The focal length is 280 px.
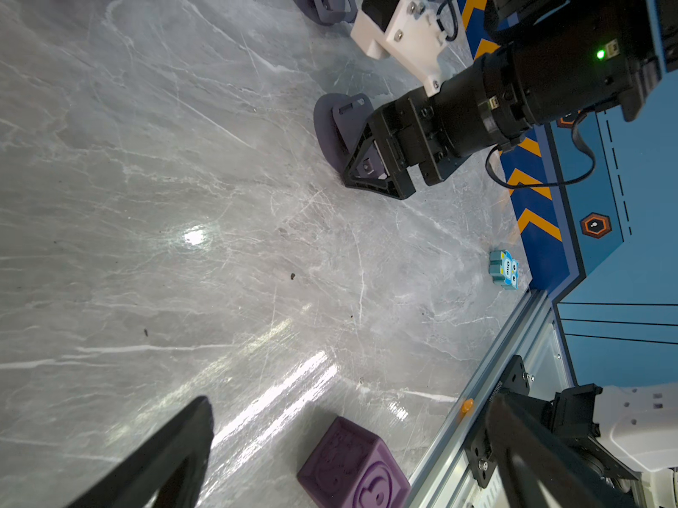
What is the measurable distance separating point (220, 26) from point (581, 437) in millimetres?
516

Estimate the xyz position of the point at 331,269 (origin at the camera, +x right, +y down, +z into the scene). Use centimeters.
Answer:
(-0.7, 1.4, 26.6)

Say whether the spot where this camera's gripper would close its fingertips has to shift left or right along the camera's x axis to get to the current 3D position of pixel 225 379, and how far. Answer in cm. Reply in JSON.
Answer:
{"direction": "left", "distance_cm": 8.3}

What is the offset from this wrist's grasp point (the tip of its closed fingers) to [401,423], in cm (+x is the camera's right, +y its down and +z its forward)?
(6.2, 11.8, 20.4)

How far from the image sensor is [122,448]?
0.554 ft

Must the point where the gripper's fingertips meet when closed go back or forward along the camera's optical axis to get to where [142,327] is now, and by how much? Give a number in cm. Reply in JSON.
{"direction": "forward", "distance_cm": 8.4}

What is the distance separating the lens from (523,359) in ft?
1.61

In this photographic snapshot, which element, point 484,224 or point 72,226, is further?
point 484,224

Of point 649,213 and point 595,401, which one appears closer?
point 595,401

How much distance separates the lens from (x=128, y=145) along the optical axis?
0.606 ft

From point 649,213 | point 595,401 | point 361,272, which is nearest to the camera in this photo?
point 361,272

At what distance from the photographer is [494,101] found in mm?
193

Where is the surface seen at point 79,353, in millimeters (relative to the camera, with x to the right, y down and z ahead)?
(-141, 51, 163)

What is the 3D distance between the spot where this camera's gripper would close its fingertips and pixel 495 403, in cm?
4.9

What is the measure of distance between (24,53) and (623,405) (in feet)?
1.85

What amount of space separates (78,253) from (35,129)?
0.07 m

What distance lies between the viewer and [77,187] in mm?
169

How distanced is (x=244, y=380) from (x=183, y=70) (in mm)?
214

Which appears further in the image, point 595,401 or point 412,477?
point 595,401

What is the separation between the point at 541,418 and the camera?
0.36 meters

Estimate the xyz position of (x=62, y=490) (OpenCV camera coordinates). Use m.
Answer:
(-0.141, 0.113, 0.154)

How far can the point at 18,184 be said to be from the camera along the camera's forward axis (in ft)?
0.51

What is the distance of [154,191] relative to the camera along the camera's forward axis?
0.19 metres

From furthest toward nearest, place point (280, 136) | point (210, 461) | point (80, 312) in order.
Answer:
point (280, 136) > point (210, 461) > point (80, 312)

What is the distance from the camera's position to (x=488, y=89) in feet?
0.64

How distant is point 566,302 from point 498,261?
0.27 meters

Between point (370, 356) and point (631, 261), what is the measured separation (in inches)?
20.91
